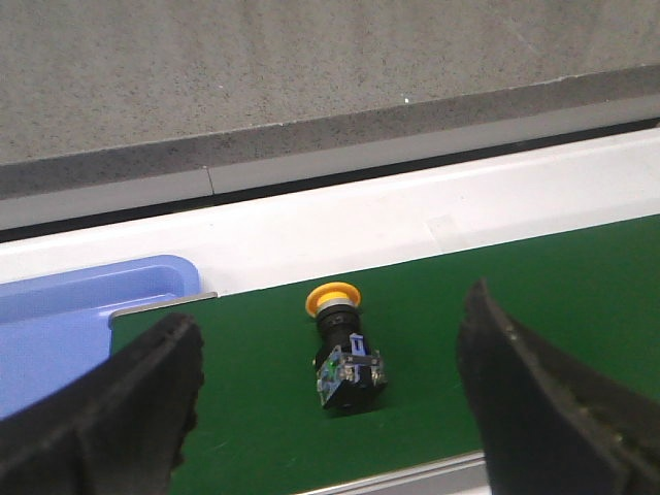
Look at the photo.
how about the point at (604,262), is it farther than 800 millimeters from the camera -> No.
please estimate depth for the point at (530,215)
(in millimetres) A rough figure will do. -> 530 millimeters.
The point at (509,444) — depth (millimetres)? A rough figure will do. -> 91 millimeters.
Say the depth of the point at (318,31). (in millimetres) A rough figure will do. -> 630 millimeters.
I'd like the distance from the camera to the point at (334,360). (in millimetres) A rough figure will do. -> 305 millimeters.
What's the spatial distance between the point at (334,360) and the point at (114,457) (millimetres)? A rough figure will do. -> 235 millimeters.
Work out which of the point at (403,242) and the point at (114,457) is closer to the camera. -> The point at (114,457).
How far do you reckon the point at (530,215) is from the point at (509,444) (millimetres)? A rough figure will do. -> 476 millimeters.
